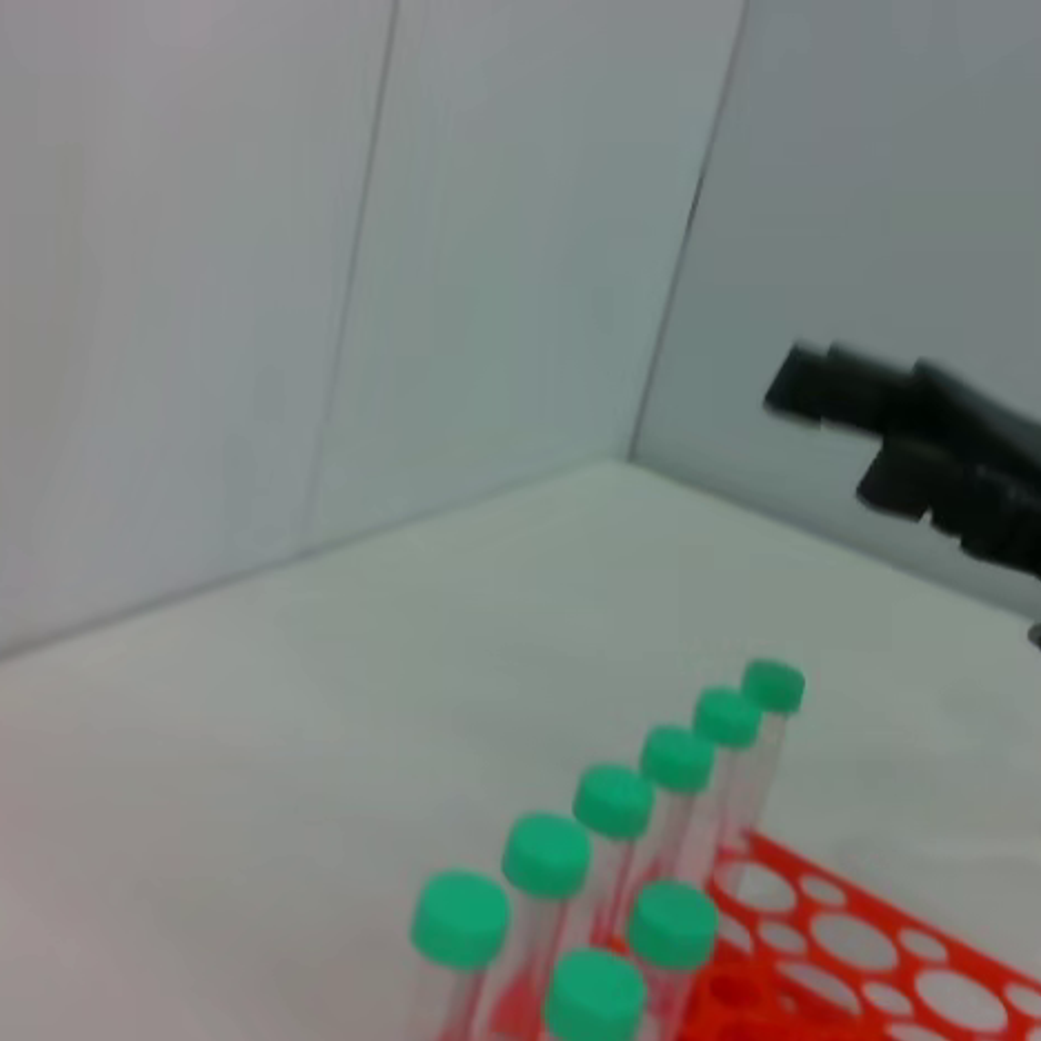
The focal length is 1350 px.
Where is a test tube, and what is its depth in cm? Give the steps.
Location: (599, 990)
Endpoints: (548, 1005), (641, 1017)
Span in pixels = √((641 − 548)² + (1017 − 1005)²) = 94 px
Real span ≈ 1.9 cm
Distance from the camera = focal length × real span ÷ span in pixels = 1350 × 1.9 ÷ 94 = 27.3 cm
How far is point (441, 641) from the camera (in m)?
0.677
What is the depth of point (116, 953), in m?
0.422
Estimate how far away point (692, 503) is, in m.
0.986
